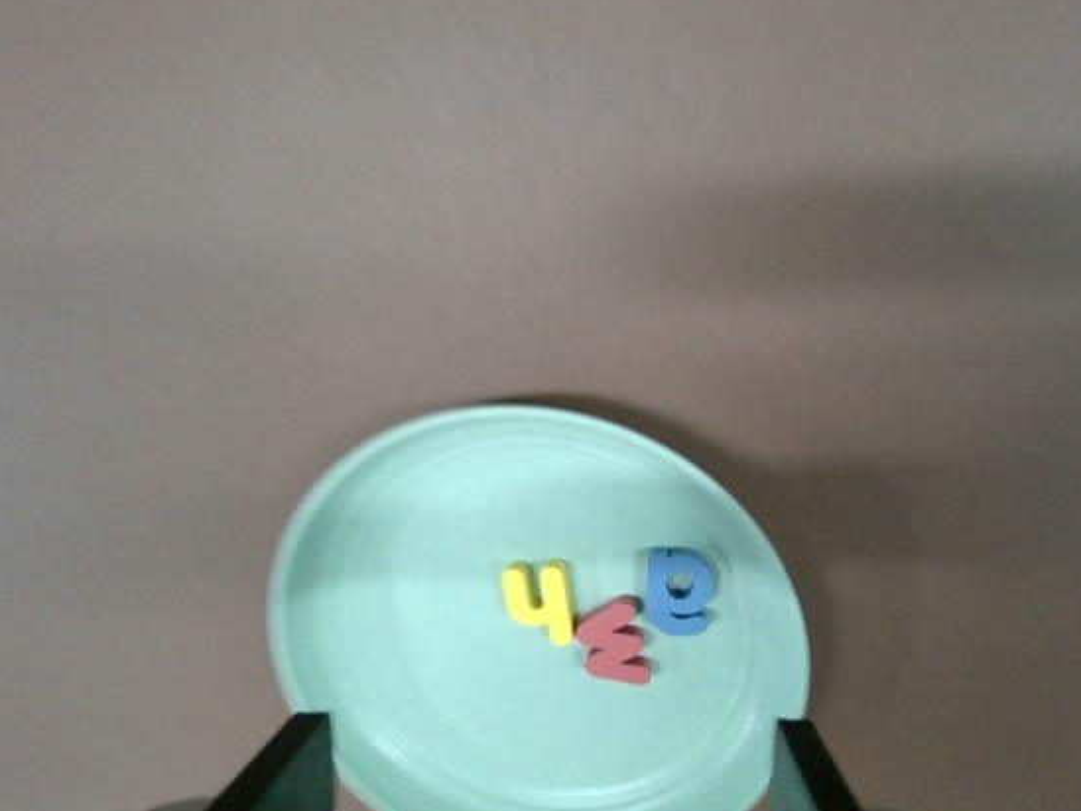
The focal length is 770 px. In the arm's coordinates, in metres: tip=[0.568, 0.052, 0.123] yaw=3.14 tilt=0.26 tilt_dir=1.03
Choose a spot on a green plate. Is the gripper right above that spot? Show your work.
Green plate: pixel (420, 581)
Spot straight below the gripper: (618, 539)
Gap right in the image ≈ -0.079 m
Gap up in the image ≈ -0.022 m
Image right, in the arm's axes = (cos(yaw), sin(yaw)) = (cos(3.14), sin(3.14)) = (-1.000, 0.002)
Image up, in the arm's axes = (-sin(yaw), cos(yaw)) = (-0.002, -1.000)
Move = gap right × image right + gap up × image up = -0.079 × (-1.000, 0.002) + (-0.022) × (-0.002, -1.000) = (0.079, 0.022) m
Goal = tip + move = (0.568, 0.052) + (0.079, 0.022) = (0.647, 0.074) m
Length of the move = √(0.079² + 0.022²) = 0.082 m
Lined up (within 0.02 m)? 0.082 ≥ 0.02, so no
